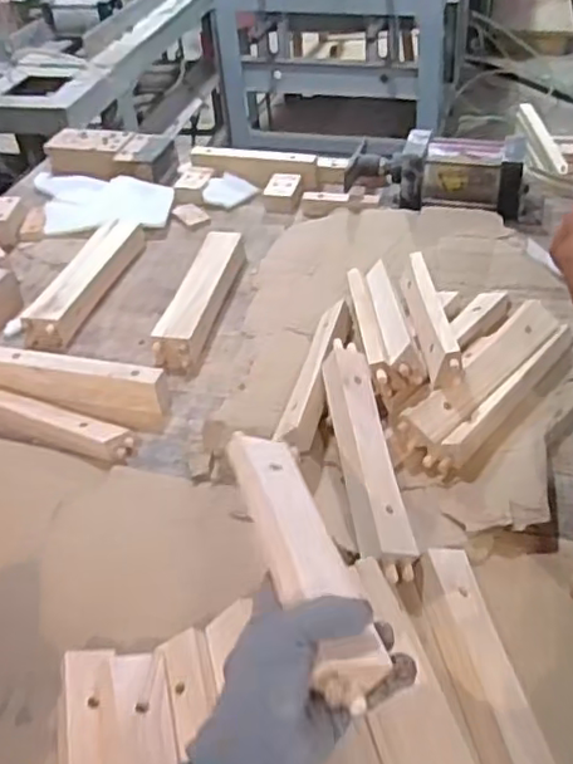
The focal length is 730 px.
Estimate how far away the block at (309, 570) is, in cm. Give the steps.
Edges: (243, 433), (362, 705)
Physical size ≈ 19.9 cm
Apparent size = √((362 - 243)² + (705 - 433)²) = 297 px
Distance = focal length × physical size / apparent size = 730 × 19.9 / 297 = 48.9 cm
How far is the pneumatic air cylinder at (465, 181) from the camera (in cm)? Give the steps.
Edges: (389, 169), (524, 178)
Physical size ≈ 21.2 cm
Apparent size = √((524 - 389)² + (178 - 169)²) = 135 px
Distance = focal length × physical size / apparent size = 730 × 21.2 / 135 = 114.6 cm
